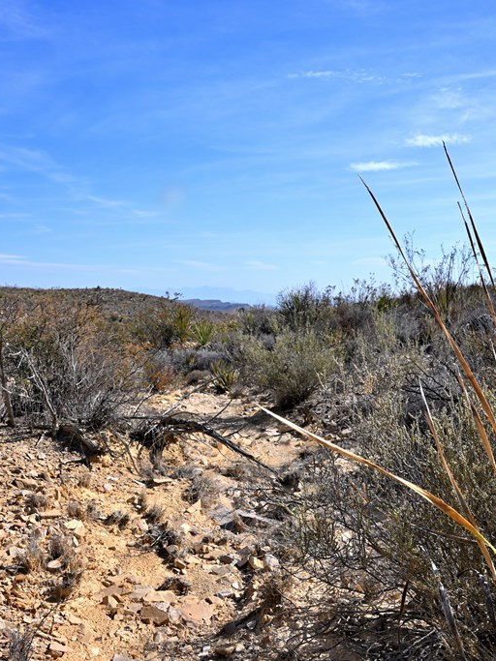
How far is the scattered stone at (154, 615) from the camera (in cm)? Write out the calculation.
Opposite edges: (139, 614), (169, 614)
Real span: about 17.2 cm
Apparent span = 169 - 139 = 30 px
Focal length: about 660 px
Distance from the camera = focal length * real span / apparent span = 660 * 17.2 / 30 = 378.4 cm
